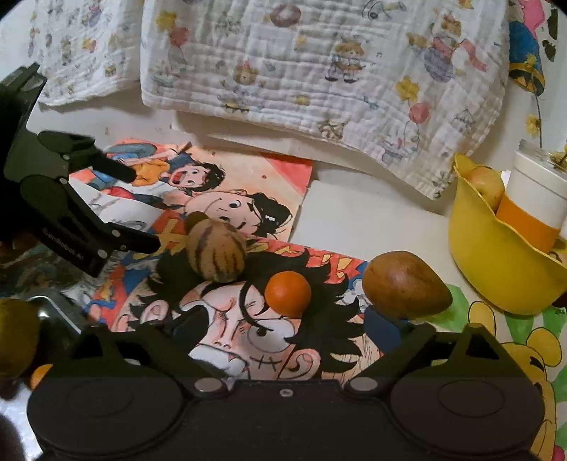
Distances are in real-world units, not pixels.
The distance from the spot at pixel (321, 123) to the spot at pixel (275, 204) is 11.4cm.
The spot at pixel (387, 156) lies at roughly 29.3cm from the camera.
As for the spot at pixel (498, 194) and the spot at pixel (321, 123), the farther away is the spot at pixel (321, 123).
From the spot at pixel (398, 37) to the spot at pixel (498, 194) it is 20.2cm.
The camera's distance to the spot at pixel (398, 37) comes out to 20.4cm.
